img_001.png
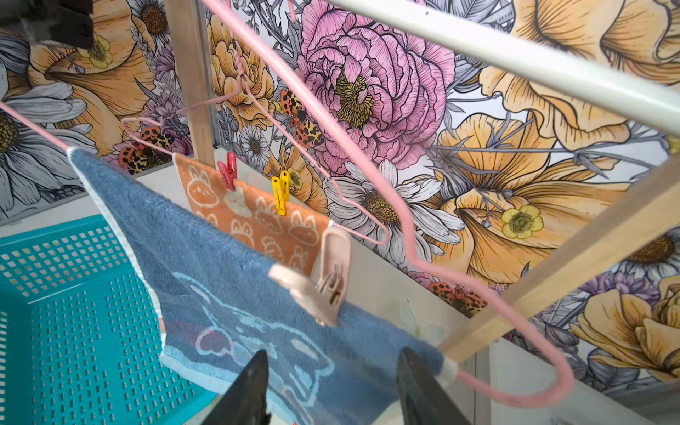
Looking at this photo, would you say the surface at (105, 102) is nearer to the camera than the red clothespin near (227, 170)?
No
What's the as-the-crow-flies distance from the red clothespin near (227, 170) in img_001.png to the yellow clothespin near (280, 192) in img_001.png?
8.1 centimetres
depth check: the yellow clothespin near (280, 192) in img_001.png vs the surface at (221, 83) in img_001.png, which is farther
The surface at (221, 83) in img_001.png
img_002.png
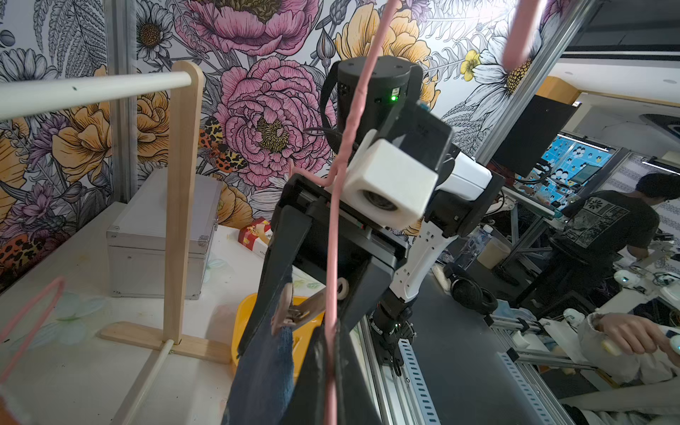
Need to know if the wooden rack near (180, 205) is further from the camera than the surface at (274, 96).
No
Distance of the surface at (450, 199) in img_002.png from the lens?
44.4 centimetres
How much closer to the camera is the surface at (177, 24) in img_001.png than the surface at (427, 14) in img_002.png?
32.6 centimetres
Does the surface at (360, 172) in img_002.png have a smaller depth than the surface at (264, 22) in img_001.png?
Yes
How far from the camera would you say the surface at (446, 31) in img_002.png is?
62.2 centimetres
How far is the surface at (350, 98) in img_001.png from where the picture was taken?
48.8 centimetres
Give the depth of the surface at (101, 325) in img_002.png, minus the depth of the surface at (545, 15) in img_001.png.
14.0 centimetres
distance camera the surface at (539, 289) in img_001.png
14.6 centimetres
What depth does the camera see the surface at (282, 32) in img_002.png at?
58.1 centimetres
